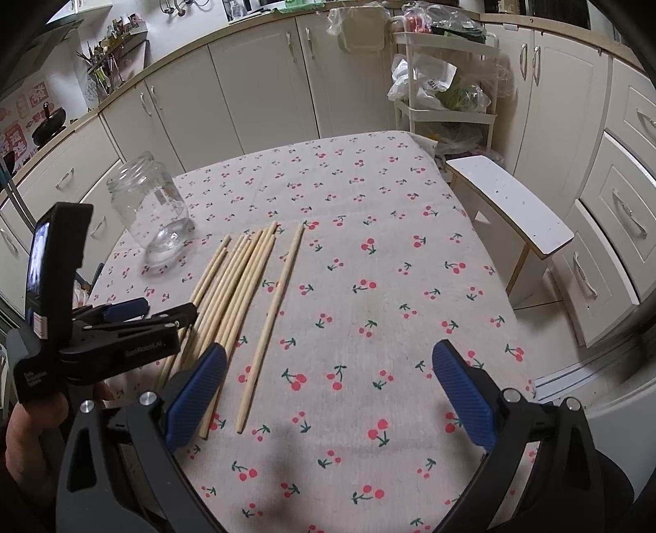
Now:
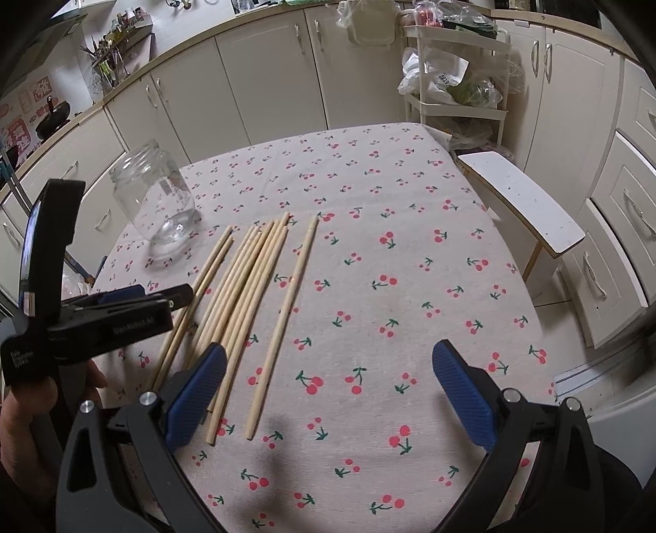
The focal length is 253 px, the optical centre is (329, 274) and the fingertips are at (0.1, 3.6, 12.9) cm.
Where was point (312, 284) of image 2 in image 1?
[297, 288]
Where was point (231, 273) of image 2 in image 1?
[222, 279]
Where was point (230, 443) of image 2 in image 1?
[222, 436]
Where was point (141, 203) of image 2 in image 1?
[137, 212]
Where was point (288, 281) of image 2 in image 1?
[275, 286]
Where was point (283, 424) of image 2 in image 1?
[270, 418]
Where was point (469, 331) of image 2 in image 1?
[445, 331]
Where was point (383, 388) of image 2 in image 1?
[362, 384]
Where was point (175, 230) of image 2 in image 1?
[169, 238]
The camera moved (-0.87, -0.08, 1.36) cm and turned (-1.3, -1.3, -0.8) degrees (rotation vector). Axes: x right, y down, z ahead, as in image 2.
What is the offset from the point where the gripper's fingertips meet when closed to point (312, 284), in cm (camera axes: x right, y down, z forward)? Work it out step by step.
Same point in image 1: (297, 288)
Lens distortion: small
Corrected for the turn = (297, 288) rotated by (1.3, 1.3, 0.8) degrees = (303, 282)
Disparity in x = 303 - 312 = -9 px, too small to triangulate
Depth by eye ≈ 19.6 cm
Right of the camera = (x - centre x) · depth / focal length = (312 - 329) · 19.6 / 253 = -1.3 cm
Down from the camera = (y - centre y) · depth / focal length = (284 - 274) · 19.6 / 253 = 0.8 cm
Offset = (right, down, depth) - fingertips = (-1.3, 0.8, 19.6) - (0.1, 3.6, 12.9) = (-1.4, -2.8, 6.7) cm
Between the fingers? no
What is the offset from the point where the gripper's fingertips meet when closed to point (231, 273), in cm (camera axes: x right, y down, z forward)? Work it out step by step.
Same point in image 1: (222, 279)
Lens distortion: small
Corrected for the turn = (222, 279) rotated by (1.3, 1.3, 0.8) degrees = (229, 272)
Disparity in x = 229 - 231 = -2 px, too small to triangulate
Depth by eye ≈ 21.4 cm
Right of the camera ≈ -8.8 cm
Down from the camera ≈ -0.1 cm
Offset = (right, down, depth) - fingertips = (-8.8, -0.1, 21.4) - (0.1, 3.6, 12.9) = (-8.9, -3.7, 8.5) cm
Between the fingers? no
